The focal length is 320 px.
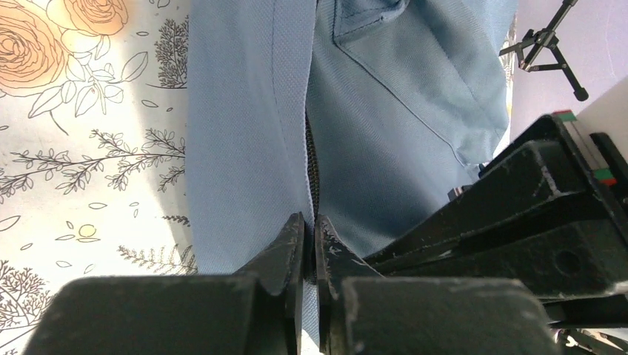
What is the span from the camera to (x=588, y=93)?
58.0cm

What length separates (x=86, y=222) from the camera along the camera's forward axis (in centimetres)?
16.8

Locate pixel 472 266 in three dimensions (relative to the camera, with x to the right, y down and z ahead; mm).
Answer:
(60, 33, 122)

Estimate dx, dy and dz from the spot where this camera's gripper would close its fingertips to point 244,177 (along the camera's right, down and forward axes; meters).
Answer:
(-0.033, -0.020, 0.007)

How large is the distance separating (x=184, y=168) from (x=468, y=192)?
16.2 cm

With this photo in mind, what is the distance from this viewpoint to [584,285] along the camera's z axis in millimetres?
90

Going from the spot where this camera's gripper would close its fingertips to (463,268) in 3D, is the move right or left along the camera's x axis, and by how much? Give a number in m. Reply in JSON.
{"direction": "right", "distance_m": 0.060}

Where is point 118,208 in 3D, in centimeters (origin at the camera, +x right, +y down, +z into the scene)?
(-11.1, 1.5, 17.7)

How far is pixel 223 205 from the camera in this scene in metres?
0.170

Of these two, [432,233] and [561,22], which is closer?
[432,233]

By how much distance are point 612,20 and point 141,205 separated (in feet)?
2.421

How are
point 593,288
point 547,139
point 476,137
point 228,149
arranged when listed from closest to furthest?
point 593,288 < point 547,139 < point 228,149 < point 476,137

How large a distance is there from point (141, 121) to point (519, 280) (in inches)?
7.65

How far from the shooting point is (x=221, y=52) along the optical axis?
0.152m

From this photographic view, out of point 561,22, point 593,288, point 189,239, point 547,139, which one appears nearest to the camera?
point 593,288

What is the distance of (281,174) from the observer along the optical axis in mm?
140

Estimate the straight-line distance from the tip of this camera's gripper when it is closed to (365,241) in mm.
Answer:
65

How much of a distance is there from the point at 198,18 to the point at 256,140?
74 millimetres

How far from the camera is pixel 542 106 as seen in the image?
2.080ft

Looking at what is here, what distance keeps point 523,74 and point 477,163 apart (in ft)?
1.523

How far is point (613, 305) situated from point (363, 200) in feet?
0.388

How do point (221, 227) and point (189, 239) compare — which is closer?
point (221, 227)

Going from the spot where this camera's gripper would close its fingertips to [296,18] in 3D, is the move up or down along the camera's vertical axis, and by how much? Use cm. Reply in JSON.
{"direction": "up", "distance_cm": 8.0}

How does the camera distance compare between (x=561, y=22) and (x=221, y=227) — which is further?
(x=561, y=22)

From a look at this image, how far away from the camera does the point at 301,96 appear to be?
12.2 centimetres

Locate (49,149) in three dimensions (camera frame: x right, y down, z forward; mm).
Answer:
(-129, -15, 152)

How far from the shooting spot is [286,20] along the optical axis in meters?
0.121
